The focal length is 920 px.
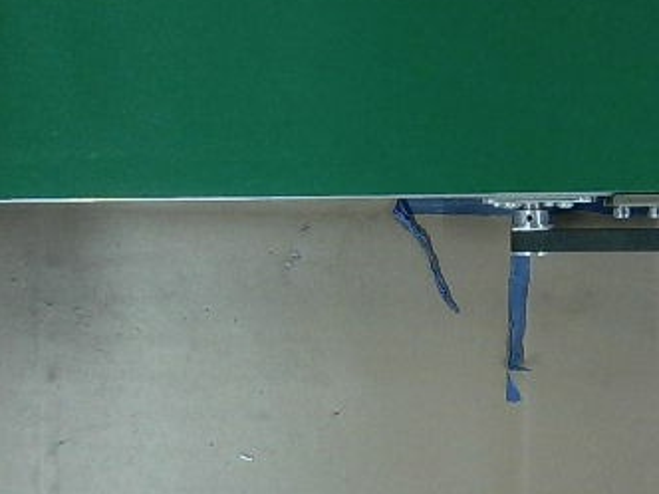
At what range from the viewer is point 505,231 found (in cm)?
46.9

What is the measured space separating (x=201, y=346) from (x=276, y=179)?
0.122 metres

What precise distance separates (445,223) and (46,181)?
19.2 centimetres

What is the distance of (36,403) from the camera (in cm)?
50.2

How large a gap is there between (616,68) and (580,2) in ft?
0.106

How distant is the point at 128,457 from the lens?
49.6 cm

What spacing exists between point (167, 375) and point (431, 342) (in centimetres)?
14.0

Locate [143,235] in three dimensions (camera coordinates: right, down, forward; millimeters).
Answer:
(-96, -6, 492)

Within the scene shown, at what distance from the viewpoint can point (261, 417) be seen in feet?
1.598

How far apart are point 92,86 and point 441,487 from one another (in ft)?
0.855

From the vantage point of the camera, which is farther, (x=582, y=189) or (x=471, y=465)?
(x=471, y=465)

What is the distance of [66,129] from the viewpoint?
424 millimetres

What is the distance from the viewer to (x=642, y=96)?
15.39 inches

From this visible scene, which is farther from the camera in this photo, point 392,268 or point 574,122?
point 392,268

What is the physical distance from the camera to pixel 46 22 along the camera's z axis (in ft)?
1.395

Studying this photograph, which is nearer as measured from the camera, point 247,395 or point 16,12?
point 16,12

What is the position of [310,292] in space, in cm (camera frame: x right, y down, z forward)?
(-1.0, 2.4, 48.2)

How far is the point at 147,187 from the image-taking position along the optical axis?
0.417 m

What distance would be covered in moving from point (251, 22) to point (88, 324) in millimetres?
187

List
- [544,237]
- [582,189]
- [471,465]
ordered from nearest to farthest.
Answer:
[582,189] < [544,237] < [471,465]

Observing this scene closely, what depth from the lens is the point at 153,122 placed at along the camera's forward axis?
0.419 m

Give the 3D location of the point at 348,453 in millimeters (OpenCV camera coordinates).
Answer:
(10, 108, 482)

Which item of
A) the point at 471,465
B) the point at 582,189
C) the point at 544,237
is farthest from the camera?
the point at 471,465
